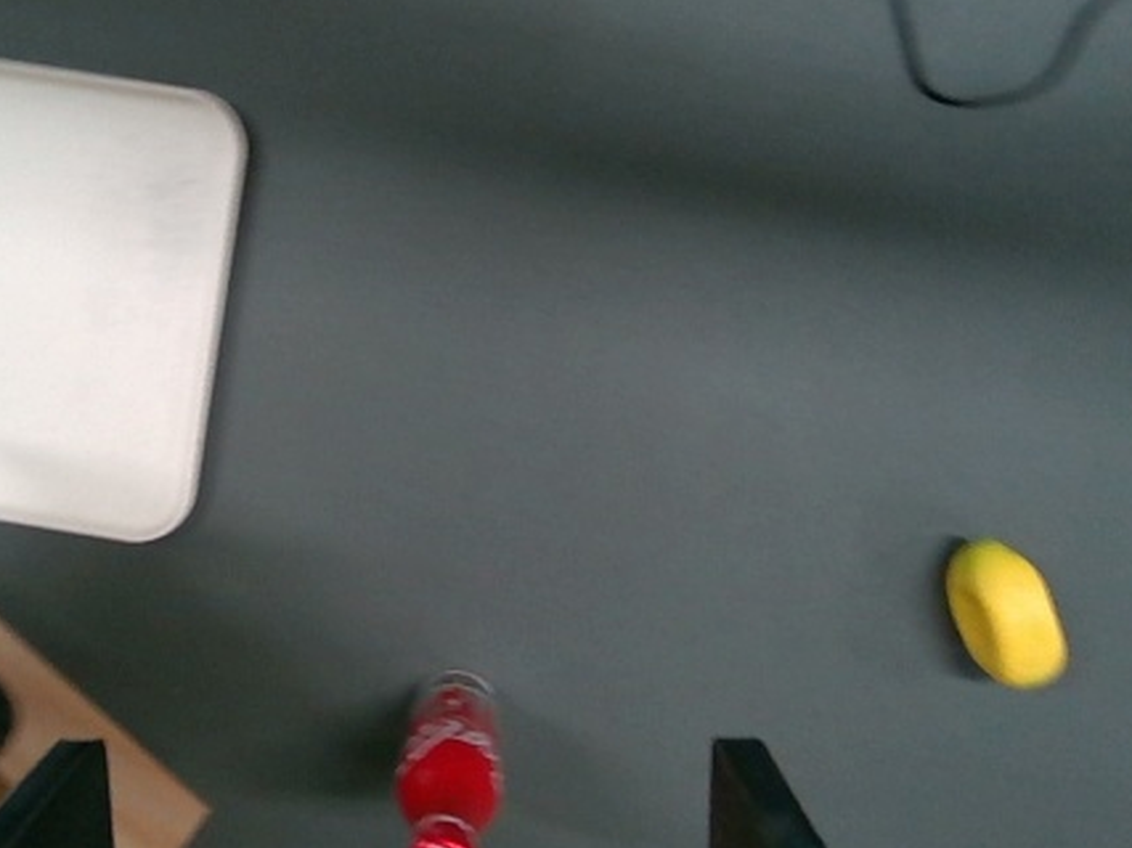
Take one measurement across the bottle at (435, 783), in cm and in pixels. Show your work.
Real span ≈ 5.3 cm
Opposite edges: (396, 783), (502, 783)
Apparent span = 502 − 396 = 106 px
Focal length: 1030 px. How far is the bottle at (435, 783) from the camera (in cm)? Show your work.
Distance from the camera = focal length × real span ÷ apparent span = 1030 × 5.3 ÷ 106 = 51.5 cm
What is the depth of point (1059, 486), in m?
0.610
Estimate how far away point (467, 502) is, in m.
0.616
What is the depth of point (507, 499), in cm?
61.6
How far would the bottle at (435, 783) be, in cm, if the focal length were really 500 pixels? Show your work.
Distance from the camera = focal length × real span ÷ apparent span = 500 × 5.3 ÷ 106 = 25.0 cm
